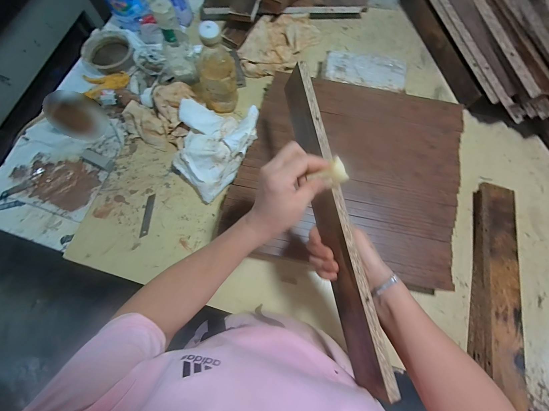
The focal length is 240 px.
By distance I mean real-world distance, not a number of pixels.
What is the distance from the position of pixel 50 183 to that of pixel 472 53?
1.09m

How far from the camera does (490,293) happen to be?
0.47 m

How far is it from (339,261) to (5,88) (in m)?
1.76

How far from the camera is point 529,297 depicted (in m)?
0.52

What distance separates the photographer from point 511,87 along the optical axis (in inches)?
21.57

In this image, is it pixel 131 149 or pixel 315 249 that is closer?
pixel 315 249

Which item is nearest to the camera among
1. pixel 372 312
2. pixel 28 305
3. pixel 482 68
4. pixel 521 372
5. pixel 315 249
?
pixel 372 312

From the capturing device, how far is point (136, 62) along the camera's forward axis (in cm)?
67.3

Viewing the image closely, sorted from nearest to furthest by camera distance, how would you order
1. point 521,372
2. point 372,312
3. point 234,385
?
point 234,385, point 372,312, point 521,372

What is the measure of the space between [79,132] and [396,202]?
80.9 cm

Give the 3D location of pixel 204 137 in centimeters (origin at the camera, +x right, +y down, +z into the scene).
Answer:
(-16.3, -15.9, 55.8)

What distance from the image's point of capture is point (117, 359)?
250mm

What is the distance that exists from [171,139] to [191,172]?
129mm

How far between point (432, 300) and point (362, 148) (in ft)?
1.18

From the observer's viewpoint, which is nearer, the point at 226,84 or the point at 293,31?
the point at 226,84

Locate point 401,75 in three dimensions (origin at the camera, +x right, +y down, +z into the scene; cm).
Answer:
(31.9, -32.9, 60.5)

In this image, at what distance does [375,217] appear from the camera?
19.63 inches

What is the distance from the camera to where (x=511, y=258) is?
49.2cm

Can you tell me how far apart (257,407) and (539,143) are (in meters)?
0.90

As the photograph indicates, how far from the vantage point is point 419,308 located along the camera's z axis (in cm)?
29.8

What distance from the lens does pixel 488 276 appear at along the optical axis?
484 millimetres

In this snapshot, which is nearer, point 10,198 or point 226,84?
point 226,84

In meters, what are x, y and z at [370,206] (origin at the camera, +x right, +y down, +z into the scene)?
(0.202, 0.002, 0.506)
